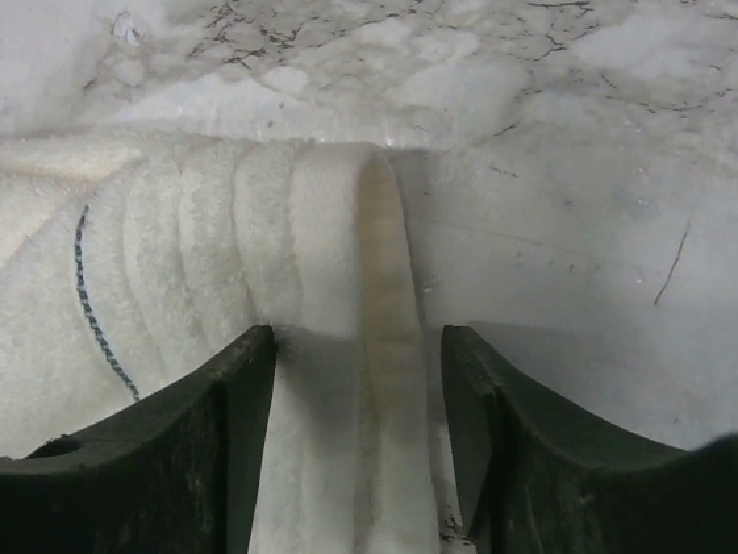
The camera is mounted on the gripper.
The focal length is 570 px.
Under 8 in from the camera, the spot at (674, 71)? yes
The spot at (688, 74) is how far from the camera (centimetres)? 12.3 cm
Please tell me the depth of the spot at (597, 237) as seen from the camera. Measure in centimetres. 13.6 cm
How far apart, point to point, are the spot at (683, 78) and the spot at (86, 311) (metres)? 0.162 m
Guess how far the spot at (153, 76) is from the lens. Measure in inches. 6.8 in
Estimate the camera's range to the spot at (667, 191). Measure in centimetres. 12.8 cm
